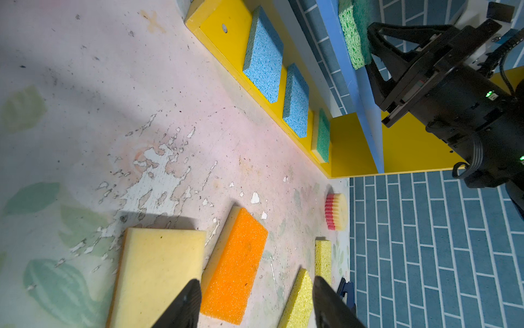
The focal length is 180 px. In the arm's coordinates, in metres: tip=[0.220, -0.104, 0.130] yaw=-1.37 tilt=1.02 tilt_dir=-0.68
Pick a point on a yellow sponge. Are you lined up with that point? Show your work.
Yellow sponge: pixel (162, 255)
Where the gripper would land if lowered straight down: (158, 253)
Offset right in the picture ≈ 0.004 m
Offset up in the picture ≈ -0.003 m
Picture right, in the arm's axes = (cos(yaw), sin(yaw)) = (cos(-1.37), sin(-1.37)) = (0.199, -0.980)
Picture up, in the arm's axes = (-sin(yaw), cos(yaw)) = (0.980, 0.199)
Move = offset right × picture right + offset up × picture up = 0.004 × (0.199, -0.980) + (-0.003) × (0.980, 0.199) = (-0.002, -0.005) m
New position = tip + move = (0.220, -0.104) + (-0.002, -0.005) = (0.218, -0.109) m
Distance to move = √((-0.002)² + (-0.005)²) = 0.005 m
Lined up (within 0.02 m)? 0.005 < 0.02, so yes
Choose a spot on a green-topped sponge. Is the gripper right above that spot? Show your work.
Green-topped sponge: pixel (321, 122)
Where the gripper would land if lowered straight down: (158, 253)
Offset right in the picture ≈ 0.381 m
Offset up in the picture ≈ 0.226 m
Picture right, in the arm's axes = (cos(yaw), sin(yaw)) = (cos(-1.37), sin(-1.37)) = (0.199, -0.980)
Picture up, in the arm's axes = (-sin(yaw), cos(yaw)) = (0.980, 0.199)
Move = offset right × picture right + offset up × picture up = 0.381 × (0.199, -0.980) + 0.226 × (0.980, 0.199) = (0.297, -0.328) m
New position = tip + move = (0.220, -0.104) + (0.297, -0.328) = (0.517, -0.432) m
Distance to move = √(0.297² + (-0.328)²) = 0.442 m
Lined up (within 0.02 m)? 0.442 ≥ 0.02, so no
